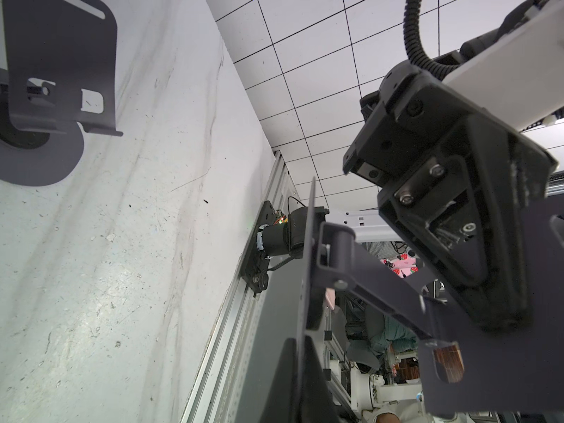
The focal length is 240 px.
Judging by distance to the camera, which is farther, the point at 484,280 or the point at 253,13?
the point at 253,13

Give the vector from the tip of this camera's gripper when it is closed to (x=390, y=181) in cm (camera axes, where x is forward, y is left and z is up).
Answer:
(4.8, -6.3, 6.8)

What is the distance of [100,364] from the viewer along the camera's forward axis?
0.215 metres

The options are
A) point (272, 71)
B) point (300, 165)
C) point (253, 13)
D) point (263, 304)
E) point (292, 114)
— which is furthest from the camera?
point (300, 165)

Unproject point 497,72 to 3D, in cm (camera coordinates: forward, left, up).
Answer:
(10.3, -9.6, 5.8)

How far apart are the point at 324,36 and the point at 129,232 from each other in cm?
51.8

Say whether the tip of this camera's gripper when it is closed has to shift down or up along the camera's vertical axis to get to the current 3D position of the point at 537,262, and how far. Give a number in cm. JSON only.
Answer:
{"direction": "up", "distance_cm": 3.6}

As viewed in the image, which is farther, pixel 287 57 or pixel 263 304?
pixel 287 57

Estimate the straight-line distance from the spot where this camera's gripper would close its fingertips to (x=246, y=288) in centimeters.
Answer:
36.1

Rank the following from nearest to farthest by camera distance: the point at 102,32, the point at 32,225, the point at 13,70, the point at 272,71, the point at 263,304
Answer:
the point at 13,70 → the point at 102,32 → the point at 32,225 → the point at 263,304 → the point at 272,71

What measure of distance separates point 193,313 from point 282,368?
291mm

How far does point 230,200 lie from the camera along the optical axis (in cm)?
44.2

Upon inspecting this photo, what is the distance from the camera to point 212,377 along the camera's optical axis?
0.329m

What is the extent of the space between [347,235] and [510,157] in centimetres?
7.6

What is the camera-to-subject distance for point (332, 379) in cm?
77.2

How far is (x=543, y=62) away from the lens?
0.315 feet

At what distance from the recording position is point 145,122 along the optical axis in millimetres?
302

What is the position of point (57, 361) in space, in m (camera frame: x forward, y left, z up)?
(0.191, 0.176, -0.110)

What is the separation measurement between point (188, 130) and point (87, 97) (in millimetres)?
200

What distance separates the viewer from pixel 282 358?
71mm

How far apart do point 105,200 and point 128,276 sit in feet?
0.251

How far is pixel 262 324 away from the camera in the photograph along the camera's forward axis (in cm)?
46.0

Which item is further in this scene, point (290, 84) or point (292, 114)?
point (292, 114)

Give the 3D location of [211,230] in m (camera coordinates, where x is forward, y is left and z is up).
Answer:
(0.379, 0.111, -0.028)

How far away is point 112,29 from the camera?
173 millimetres

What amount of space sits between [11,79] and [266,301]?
0.447 m

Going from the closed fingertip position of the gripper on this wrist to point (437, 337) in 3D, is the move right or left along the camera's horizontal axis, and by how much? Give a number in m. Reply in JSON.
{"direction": "right", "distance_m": 0.058}
